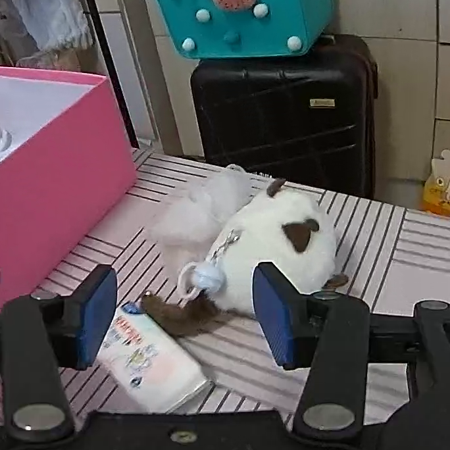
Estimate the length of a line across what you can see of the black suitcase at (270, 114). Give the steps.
Real size ≈ 36.3 cm
Endpoints: (196, 112), (373, 117)
Size in pixels = √((373 − 196)² + (117 − 112)²) = 177 px
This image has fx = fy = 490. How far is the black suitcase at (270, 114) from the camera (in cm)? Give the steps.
Depth = focal length × real size ÷ size in pixels = 490 × 36.3 ÷ 177 = 100.5 cm
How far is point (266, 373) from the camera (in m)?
0.280
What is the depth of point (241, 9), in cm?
86.9
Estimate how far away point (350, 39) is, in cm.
96.8
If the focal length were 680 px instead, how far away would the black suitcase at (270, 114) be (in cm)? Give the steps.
Depth = focal length × real size ÷ size in pixels = 680 × 36.3 ÷ 177 = 139.5 cm
